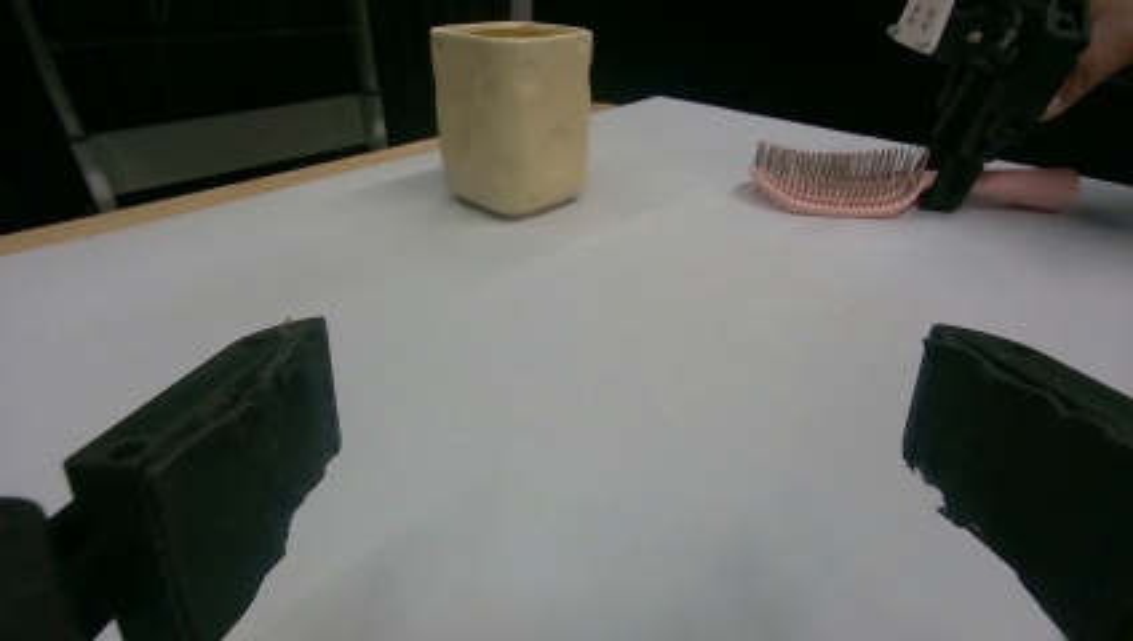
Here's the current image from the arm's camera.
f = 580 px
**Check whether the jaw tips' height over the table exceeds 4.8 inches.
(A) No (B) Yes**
A

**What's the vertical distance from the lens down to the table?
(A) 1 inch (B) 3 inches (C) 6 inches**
C

